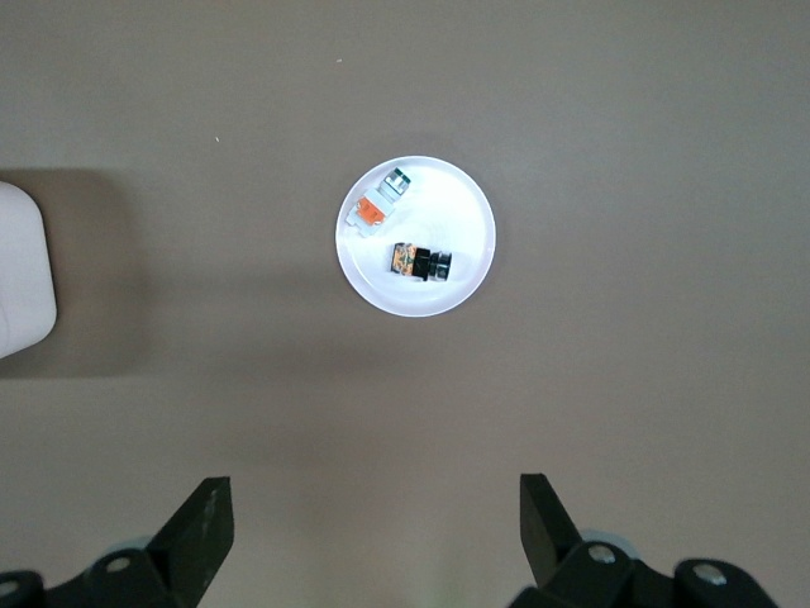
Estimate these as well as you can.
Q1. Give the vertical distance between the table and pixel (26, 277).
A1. Its height is 0.057 m.

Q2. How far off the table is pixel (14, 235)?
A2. It's 0.068 m up.

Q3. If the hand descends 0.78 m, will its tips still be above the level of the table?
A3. no

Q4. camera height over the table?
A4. It's 0.588 m up.

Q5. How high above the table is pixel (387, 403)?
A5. It's 0.000 m up.

